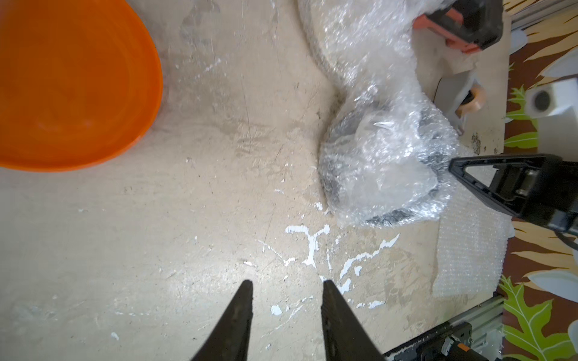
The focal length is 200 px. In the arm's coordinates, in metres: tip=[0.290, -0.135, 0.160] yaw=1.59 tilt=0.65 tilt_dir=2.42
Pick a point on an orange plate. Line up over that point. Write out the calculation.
Orange plate: at (81, 74)
Spot straight below the gripper: (228, 225)
Error right in the picture ≈ -0.118 m
Error up in the picture ≈ 0.129 m
Picture right, in the arm's axes = (cos(yaw), sin(yaw)) = (cos(1.59), sin(1.59)) = (-0.019, 1.000)
Picture up, in the arm's axes = (-sin(yaw), cos(yaw)) = (-1.000, -0.019)
Move = error right · picture right + error up · picture up = -0.118 · (-0.019, 1.000) + 0.129 · (-1.000, -0.019) = (-0.127, -0.120) m
New position = tip + move = (0.290, -0.135) + (-0.127, -0.120) = (0.163, -0.255) m
Length of the move = √((-0.127)² + (-0.120)²) = 0.175 m
Lined up already (within 0.02 m)? 0.175 ≥ 0.02, so no
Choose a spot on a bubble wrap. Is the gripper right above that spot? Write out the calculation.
Bubble wrap: at (388, 146)
Spot straight below the gripper: (228, 225)
Error right in the picture ≈ 0.171 m
Error up in the picture ≈ 0.085 m
Picture right, in the arm's axes = (cos(yaw), sin(yaw)) = (cos(1.59), sin(1.59)) = (-0.019, 1.000)
Picture up, in the arm's axes = (-sin(yaw), cos(yaw)) = (-1.000, -0.019)
Move = error right · picture right + error up · picture up = 0.171 · (-0.019, 1.000) + 0.085 · (-1.000, -0.019) = (-0.088, 0.169) m
New position = tip + move = (0.290, -0.135) + (-0.088, 0.169) = (0.202, 0.034) m
Length of the move = √((-0.088)² + 0.169²) = 0.191 m
Lined up (within 0.02 m)? 0.191 ≥ 0.02, so no
